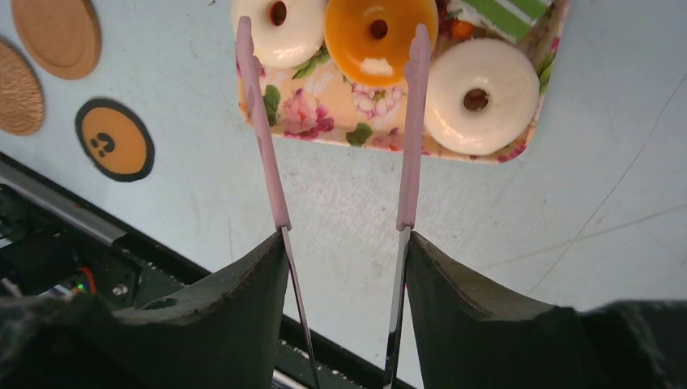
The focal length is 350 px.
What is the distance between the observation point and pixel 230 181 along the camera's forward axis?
0.32m

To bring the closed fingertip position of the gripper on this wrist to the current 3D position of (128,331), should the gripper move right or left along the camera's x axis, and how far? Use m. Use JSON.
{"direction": "left", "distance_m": 0.026}

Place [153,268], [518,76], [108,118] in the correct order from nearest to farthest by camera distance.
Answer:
[518,76], [108,118], [153,268]

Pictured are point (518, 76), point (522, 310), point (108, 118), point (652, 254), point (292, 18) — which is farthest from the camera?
point (108, 118)

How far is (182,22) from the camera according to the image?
0.28 meters

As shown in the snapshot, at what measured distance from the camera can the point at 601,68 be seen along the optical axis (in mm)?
214

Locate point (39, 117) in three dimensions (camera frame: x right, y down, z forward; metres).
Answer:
(-0.313, -0.079, 0.352)

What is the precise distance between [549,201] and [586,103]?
70mm

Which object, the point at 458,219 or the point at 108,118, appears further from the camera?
the point at 108,118

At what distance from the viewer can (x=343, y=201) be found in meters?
0.30

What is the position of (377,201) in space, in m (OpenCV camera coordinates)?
(0.025, 0.005, 0.288)

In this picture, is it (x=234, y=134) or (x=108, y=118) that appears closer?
(x=234, y=134)

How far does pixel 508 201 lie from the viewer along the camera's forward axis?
259 millimetres

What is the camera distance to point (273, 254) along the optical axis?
0.12 meters

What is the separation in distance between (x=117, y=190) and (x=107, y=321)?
38.8cm

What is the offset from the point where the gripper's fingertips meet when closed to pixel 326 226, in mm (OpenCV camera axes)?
(-17, 10, 161)

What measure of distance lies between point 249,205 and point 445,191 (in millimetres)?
175

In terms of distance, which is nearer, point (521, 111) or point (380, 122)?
point (521, 111)

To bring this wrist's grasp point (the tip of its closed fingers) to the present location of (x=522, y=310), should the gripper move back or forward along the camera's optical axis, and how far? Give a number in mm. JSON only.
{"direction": "back", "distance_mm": 85}

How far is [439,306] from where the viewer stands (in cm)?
8.8

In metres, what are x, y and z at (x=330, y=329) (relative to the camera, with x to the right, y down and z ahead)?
(-0.017, 0.136, 0.352)

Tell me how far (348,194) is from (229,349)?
22.2 cm

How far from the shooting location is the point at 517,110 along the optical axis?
0.674ft

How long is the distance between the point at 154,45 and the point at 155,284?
25.9 centimetres

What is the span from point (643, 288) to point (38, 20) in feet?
1.78

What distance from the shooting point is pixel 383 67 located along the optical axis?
0.21 m

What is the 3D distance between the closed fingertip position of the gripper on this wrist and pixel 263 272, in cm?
5.2
